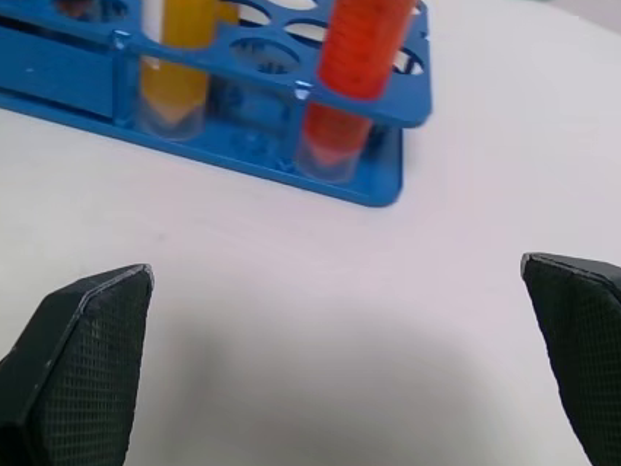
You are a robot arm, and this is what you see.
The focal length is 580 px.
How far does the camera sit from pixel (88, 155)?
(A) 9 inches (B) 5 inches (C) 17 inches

(A)

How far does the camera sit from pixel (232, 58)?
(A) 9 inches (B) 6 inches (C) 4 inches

(A)

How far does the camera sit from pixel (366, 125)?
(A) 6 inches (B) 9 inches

(B)

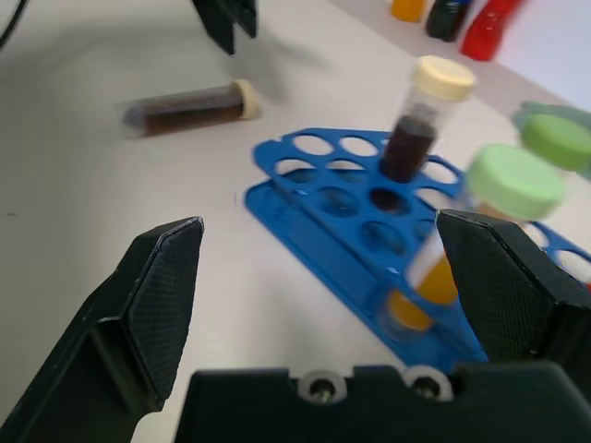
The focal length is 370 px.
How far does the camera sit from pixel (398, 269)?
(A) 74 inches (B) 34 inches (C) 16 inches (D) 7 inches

(D)

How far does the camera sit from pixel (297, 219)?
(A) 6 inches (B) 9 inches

(B)

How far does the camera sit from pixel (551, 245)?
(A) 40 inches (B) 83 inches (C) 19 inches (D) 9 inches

(D)

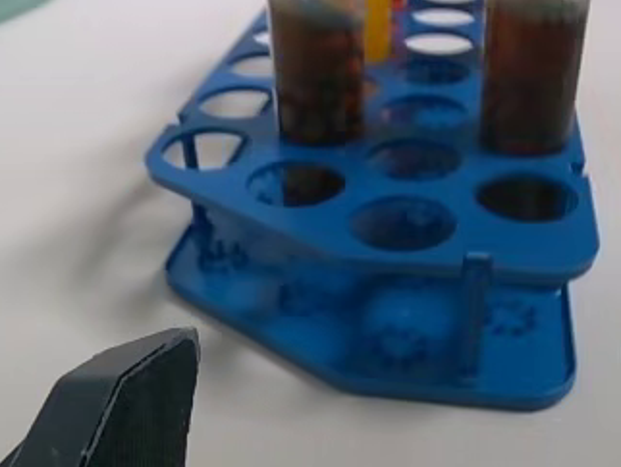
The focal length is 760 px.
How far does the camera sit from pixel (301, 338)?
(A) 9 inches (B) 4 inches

(A)

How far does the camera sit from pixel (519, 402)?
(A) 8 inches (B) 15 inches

(A)

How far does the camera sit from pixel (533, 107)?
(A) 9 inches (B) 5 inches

(A)

